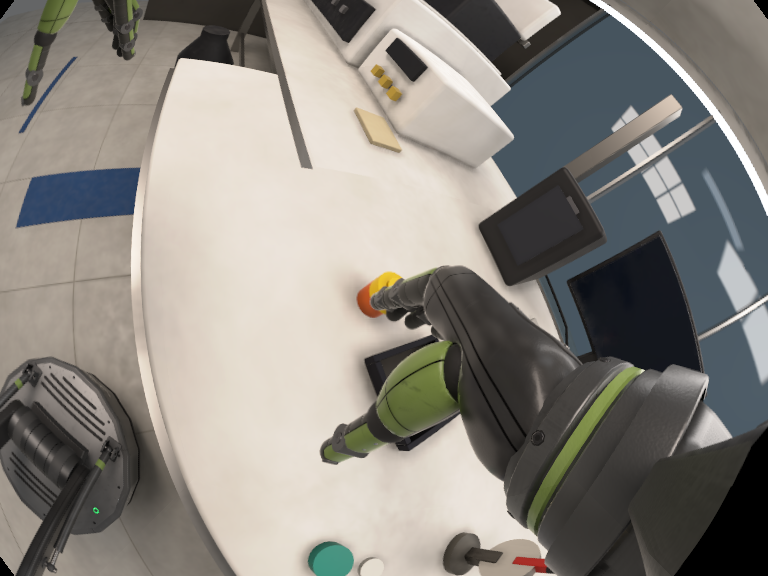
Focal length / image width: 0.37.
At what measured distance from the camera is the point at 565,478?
1.71 inches

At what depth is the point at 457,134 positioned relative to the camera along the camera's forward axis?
1.00m

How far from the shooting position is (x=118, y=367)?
65.9 cm

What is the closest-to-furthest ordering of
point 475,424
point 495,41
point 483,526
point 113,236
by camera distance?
point 475,424, point 483,526, point 113,236, point 495,41

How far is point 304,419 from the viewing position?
35.5cm

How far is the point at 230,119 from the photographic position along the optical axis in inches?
18.96

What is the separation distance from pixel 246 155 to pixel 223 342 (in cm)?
37.2

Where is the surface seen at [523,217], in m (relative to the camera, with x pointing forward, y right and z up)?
(0.838, 0.462, 0.234)

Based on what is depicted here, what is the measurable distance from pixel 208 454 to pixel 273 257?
12.19 inches

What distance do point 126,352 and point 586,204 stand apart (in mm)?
1623

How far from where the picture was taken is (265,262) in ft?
1.38

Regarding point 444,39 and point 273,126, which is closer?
point 273,126

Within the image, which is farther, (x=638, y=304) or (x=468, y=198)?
(x=468, y=198)

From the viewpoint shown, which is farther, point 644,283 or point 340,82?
point 340,82

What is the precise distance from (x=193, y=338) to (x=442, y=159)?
3.626ft

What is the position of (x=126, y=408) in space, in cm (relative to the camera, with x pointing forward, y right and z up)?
(62.4, -89.4, -41.8)

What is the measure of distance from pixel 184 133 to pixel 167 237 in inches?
9.80

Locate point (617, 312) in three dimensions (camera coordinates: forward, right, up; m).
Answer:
(0.753, 0.821, -0.086)

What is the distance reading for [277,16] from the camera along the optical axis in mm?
900

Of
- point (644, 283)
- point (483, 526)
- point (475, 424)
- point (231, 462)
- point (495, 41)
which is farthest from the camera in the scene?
point (495, 41)

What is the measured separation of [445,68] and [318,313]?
1122 millimetres

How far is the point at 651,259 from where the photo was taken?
64.4 cm

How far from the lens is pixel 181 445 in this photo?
239 mm
